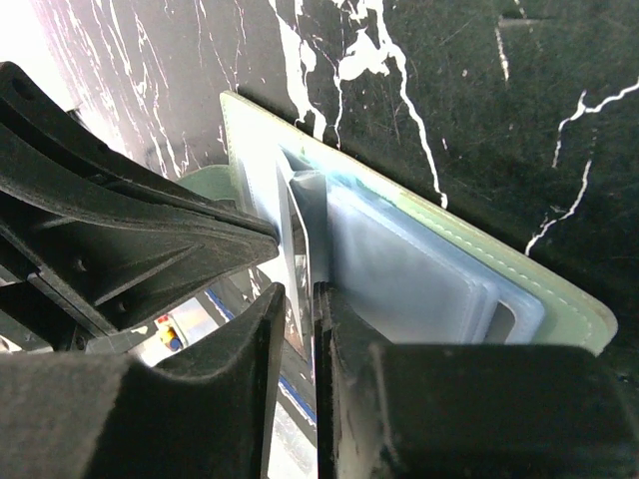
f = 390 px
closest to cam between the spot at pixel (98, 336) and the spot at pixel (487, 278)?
The spot at pixel (487, 278).
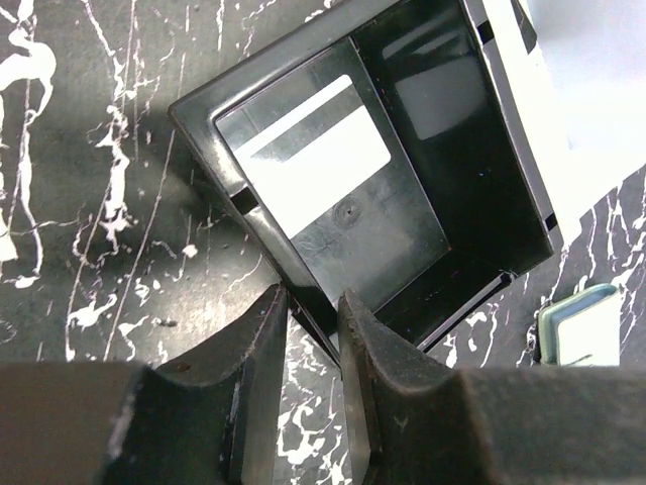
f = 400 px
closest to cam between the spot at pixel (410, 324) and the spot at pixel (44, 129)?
The spot at pixel (44, 129).
